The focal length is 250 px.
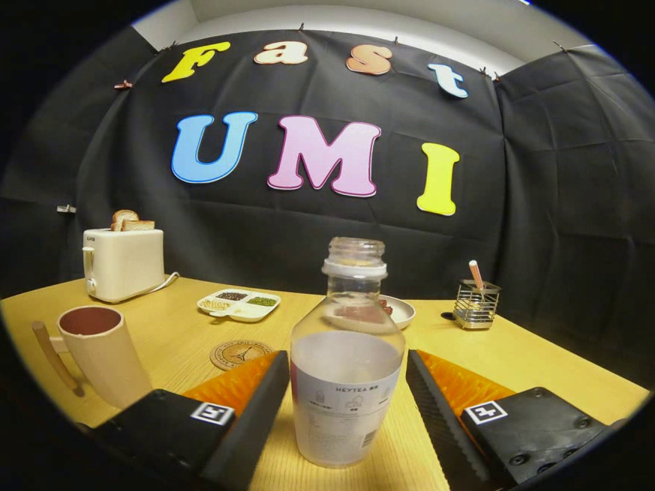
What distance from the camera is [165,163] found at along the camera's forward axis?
71.5 cm

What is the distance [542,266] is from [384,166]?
0.709 metres

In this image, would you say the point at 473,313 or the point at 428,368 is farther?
the point at 473,313

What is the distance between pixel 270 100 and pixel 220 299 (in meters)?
0.760

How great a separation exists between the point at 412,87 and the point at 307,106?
0.434 meters

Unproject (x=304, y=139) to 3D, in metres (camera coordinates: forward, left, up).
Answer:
(0.730, 0.083, 0.396)

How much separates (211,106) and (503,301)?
141.7 cm

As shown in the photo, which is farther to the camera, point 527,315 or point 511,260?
point 511,260

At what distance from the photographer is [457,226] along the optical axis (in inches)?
30.07

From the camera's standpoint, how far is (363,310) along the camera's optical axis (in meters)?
0.121

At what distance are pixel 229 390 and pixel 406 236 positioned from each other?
73.7cm

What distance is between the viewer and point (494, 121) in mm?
770

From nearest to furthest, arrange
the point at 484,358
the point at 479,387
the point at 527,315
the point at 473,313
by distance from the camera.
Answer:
the point at 479,387, the point at 484,358, the point at 473,313, the point at 527,315

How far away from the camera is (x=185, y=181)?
28.44 inches

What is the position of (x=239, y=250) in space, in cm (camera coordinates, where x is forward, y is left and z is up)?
(74.3, 27.8, -1.7)

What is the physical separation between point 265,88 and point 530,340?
115.3cm

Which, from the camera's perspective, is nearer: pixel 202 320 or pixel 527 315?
pixel 202 320

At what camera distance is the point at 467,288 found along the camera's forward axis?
44.4 centimetres

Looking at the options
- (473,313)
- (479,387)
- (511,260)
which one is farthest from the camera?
(511,260)

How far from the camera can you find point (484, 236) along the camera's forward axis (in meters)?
0.771

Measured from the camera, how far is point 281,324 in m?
0.365

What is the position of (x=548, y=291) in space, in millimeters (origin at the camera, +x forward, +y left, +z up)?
(595, -774, -181)

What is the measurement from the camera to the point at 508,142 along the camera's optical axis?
30.57 inches
